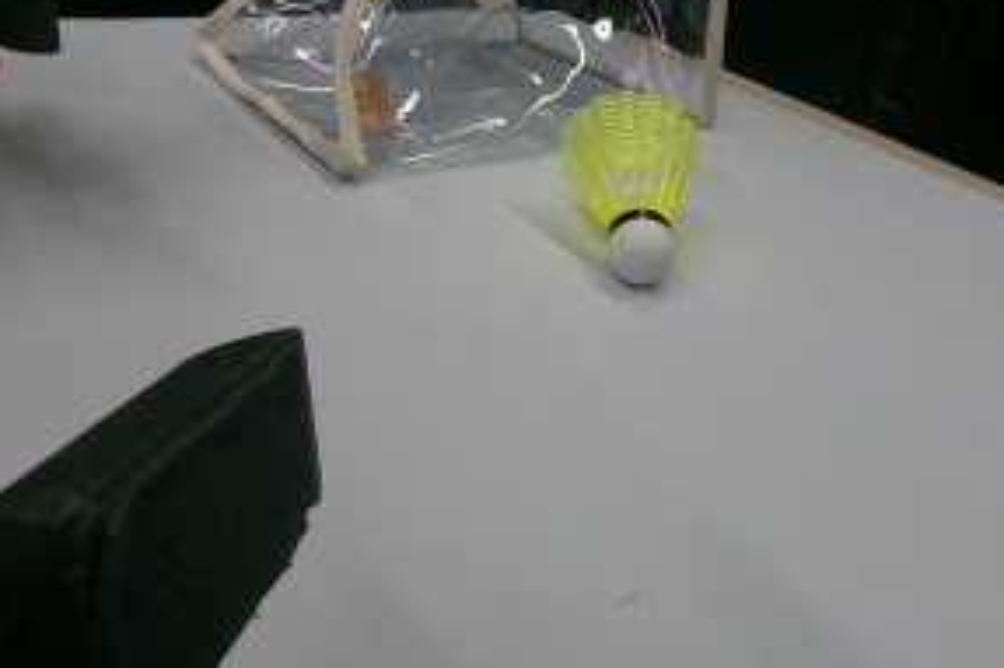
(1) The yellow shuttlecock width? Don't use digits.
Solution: two inches
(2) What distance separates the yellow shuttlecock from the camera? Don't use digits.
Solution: thirteen inches
